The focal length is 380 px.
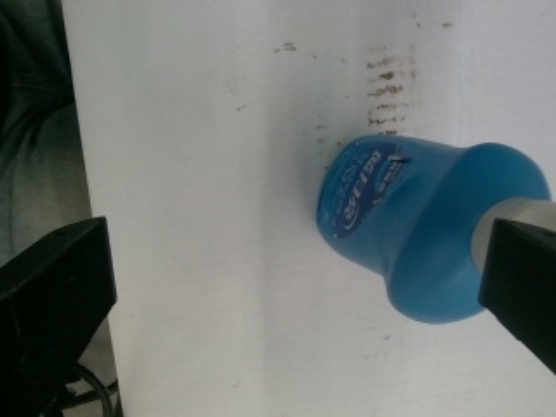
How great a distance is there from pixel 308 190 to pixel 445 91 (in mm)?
136

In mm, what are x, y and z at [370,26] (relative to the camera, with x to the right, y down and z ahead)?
(71, -139, 292)

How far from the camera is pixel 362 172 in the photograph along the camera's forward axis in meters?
0.237

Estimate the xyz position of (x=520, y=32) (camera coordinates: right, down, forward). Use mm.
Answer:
(192, -140, 307)

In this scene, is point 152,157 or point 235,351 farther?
point 235,351

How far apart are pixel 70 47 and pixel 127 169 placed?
0.096 m

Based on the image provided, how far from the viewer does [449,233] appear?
161mm

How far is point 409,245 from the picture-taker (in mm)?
170

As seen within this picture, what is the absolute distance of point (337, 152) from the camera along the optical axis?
12.02 inches

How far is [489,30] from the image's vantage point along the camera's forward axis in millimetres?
304

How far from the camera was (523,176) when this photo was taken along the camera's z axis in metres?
0.158

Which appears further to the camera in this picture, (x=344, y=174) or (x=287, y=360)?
(x=287, y=360)

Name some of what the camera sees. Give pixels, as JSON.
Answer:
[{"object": "white cap", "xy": [520, 212]}]

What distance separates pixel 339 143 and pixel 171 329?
20.7 cm

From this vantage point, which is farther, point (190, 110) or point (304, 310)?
point (304, 310)

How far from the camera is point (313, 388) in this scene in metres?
0.339

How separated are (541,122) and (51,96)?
18.32 inches

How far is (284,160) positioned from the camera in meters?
0.301
